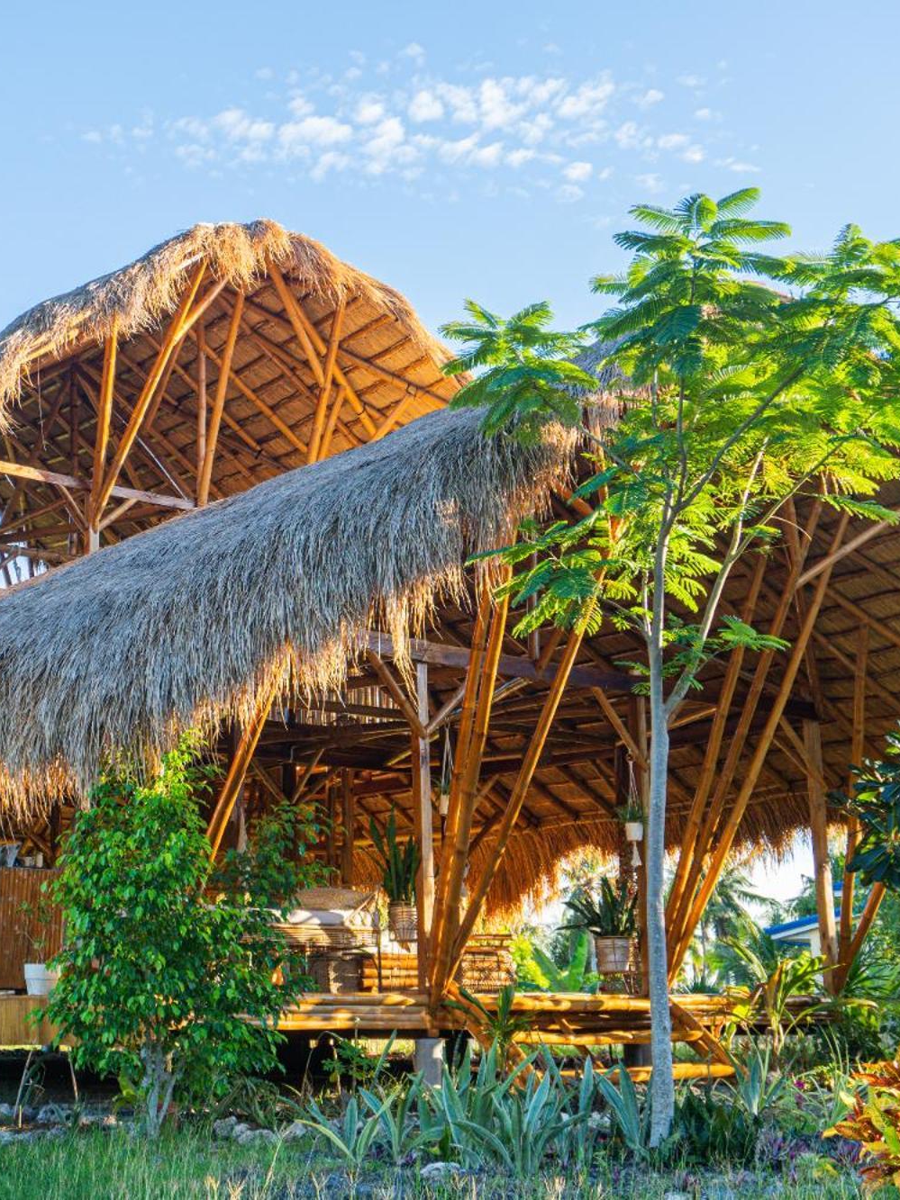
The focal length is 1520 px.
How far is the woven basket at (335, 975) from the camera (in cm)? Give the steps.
Opposite edges: (308, 972), (363, 972)
True size ≈ 29.9 cm
Size in the image = 363 - 308 = 55 px
Depth = focal length · true size / size in the image = 1520 · 29.9 / 55 = 826.3 cm
